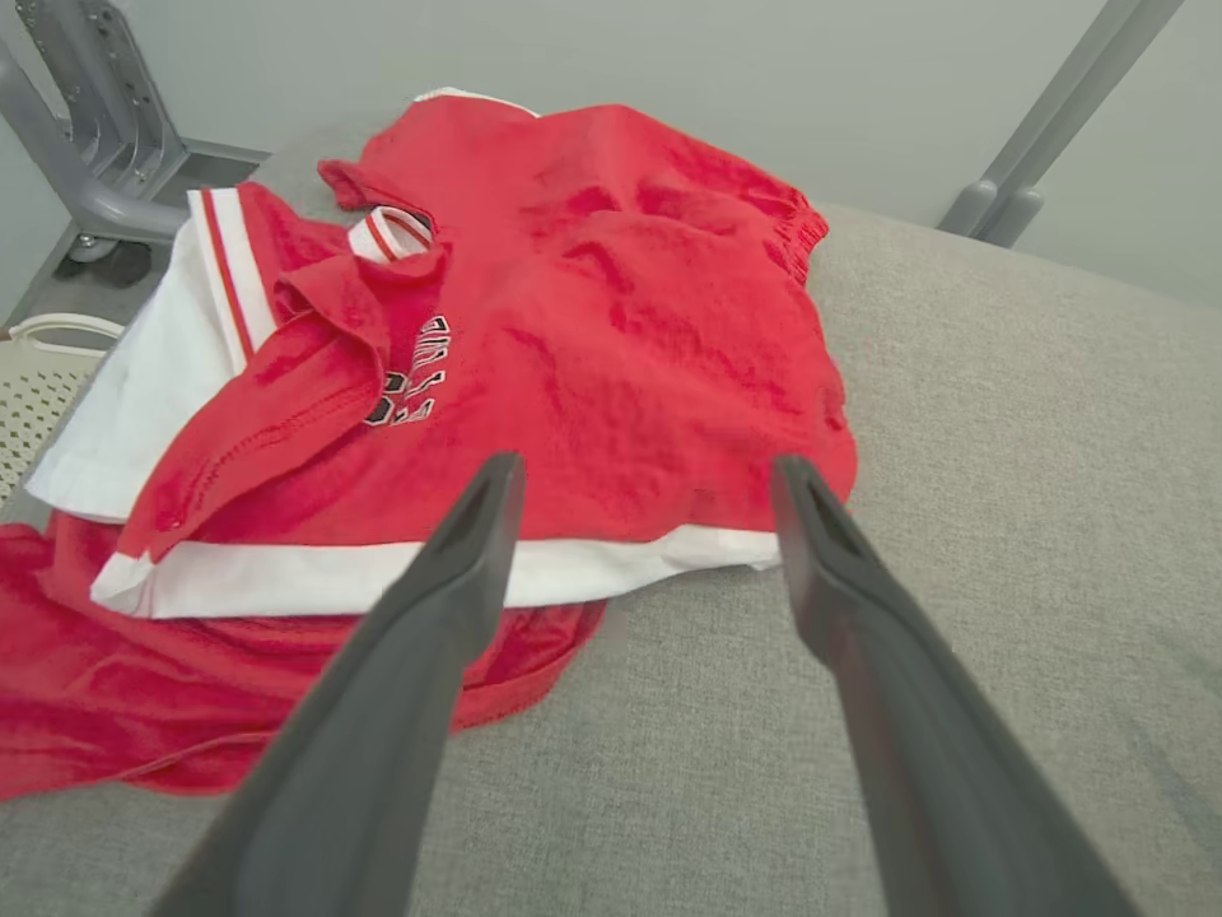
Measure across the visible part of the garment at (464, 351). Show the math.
Real size ≈ 24.8 cm
Edge pixels: (106, 366), (821, 338)
Size in pixels = √((821 − 106)² + (366 − 338)²) = 716 px
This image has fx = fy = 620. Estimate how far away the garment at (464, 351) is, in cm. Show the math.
Distance = focal length × real size / size in pixels = 620 × 24.8 / 716 = 21.5 cm
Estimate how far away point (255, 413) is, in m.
0.180
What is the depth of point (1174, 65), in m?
0.541
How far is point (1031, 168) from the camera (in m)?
0.631
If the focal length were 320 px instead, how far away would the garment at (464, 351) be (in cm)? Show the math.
Distance = focal length × real size / size in pixels = 320 × 24.8 / 716 = 11.1 cm
